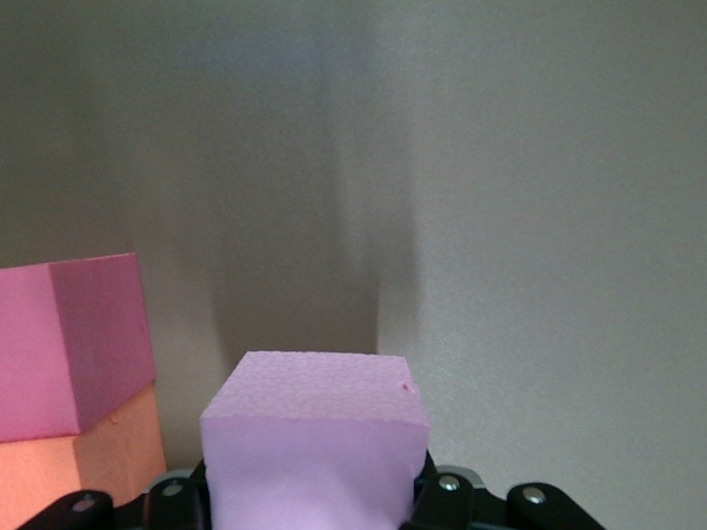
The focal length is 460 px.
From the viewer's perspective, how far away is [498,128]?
0.659 feet

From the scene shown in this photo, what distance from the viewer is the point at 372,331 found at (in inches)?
8.22

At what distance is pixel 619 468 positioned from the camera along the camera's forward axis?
214 millimetres

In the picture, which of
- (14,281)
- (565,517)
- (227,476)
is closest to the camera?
(565,517)

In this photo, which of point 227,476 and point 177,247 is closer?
point 227,476

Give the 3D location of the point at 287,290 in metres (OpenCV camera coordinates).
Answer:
(-0.030, 0.012, 0.208)

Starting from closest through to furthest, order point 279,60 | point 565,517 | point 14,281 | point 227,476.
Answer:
1. point 565,517
2. point 227,476
3. point 14,281
4. point 279,60

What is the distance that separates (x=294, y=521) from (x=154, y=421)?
11.7 centimetres

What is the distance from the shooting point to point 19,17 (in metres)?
0.198

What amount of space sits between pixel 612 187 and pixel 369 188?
4.26 inches

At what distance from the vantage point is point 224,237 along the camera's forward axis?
20.6 centimetres

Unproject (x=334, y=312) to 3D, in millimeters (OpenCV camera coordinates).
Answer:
(-9, 22, 208)

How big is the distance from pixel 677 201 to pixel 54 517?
250 millimetres

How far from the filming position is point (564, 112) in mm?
200

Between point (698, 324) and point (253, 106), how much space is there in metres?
0.225

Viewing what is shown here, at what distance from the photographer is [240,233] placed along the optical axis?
20.6 cm

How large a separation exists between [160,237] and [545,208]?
0.174 metres

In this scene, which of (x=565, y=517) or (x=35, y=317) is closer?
(x=565, y=517)

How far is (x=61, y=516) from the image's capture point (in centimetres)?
9.9

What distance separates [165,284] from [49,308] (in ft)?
0.202

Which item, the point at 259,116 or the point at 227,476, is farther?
the point at 259,116

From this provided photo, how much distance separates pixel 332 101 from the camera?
0.201 m

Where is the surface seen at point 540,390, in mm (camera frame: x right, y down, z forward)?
(87, 59, 211)
